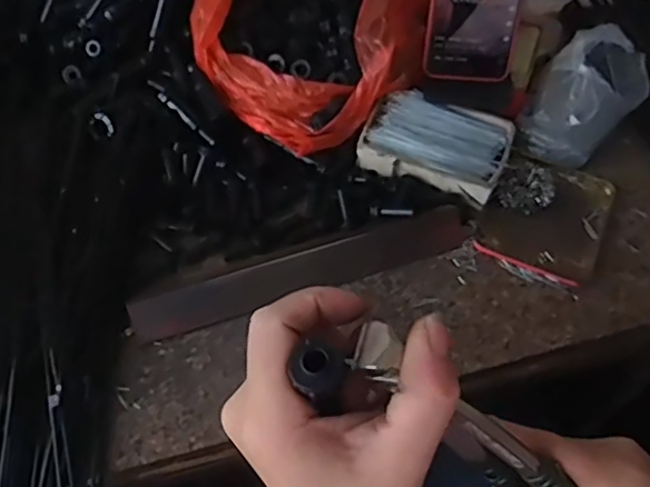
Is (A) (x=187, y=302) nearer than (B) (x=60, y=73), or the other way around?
(A) (x=187, y=302)

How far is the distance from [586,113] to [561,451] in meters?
0.373

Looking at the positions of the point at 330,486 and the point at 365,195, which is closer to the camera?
the point at 330,486

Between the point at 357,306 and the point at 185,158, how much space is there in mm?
377

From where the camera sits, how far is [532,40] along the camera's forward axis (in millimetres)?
653

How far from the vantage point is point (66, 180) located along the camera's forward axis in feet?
1.775

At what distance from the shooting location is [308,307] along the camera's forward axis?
0.235m

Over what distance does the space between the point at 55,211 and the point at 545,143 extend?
0.443 m

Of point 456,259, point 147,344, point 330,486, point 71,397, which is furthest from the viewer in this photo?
point 456,259

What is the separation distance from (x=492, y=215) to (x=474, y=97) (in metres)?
0.116

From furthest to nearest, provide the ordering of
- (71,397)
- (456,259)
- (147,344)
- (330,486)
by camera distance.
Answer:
(456,259) → (147,344) → (71,397) → (330,486)

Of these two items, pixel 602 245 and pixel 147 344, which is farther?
pixel 602 245

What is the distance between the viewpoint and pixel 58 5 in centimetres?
62.2

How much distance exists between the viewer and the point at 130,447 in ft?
1.515

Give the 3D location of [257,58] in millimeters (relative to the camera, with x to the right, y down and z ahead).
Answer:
(-61, -167, 588)

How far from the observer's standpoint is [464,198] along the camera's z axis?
1.910 feet

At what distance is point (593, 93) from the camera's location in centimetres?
56.1

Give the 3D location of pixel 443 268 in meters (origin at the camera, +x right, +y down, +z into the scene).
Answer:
(0.101, 0.022, 0.556)

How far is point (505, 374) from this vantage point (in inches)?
20.77

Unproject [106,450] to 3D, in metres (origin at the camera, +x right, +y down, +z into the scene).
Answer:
(-0.161, 0.153, 0.463)

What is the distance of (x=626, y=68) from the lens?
24.09 inches

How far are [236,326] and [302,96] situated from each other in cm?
21.0

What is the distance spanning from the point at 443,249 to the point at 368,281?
0.074 metres
